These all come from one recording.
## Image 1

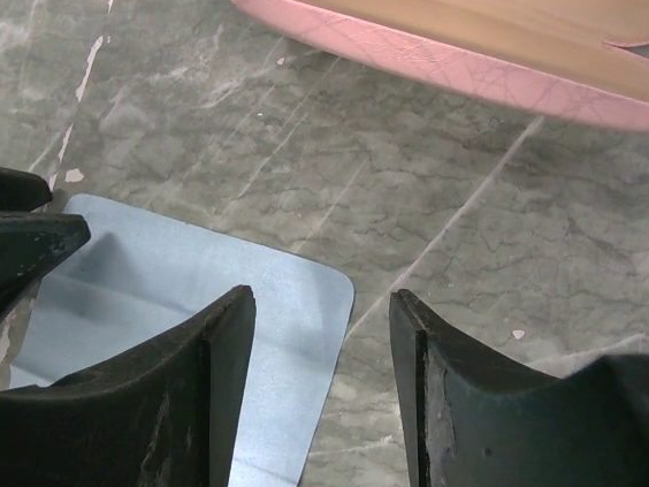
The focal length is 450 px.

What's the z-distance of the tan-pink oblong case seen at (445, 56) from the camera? 0.133 m
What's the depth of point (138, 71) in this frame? 0.201 m
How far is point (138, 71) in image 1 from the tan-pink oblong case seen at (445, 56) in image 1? 0.138 m
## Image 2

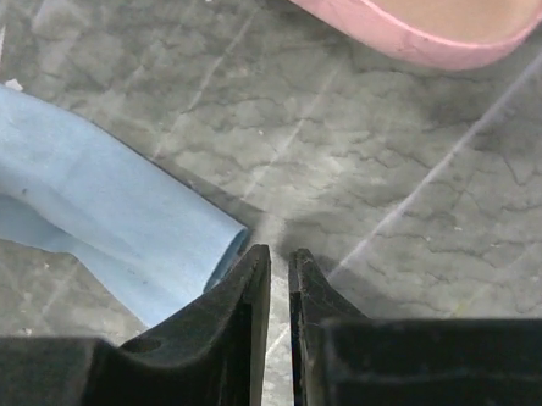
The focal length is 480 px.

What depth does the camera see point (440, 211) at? 0.140 m
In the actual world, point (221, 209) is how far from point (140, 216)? 0.029 m
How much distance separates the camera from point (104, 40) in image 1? 0.204 m
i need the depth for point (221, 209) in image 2 0.165 m
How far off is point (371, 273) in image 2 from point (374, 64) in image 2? 0.064 m
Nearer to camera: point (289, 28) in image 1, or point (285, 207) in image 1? Point (289, 28) in image 1
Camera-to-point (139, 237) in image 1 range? 0.199 m
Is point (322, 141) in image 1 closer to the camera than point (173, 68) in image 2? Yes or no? No
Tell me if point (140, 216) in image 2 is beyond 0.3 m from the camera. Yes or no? No
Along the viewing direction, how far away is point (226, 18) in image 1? 0.196 m
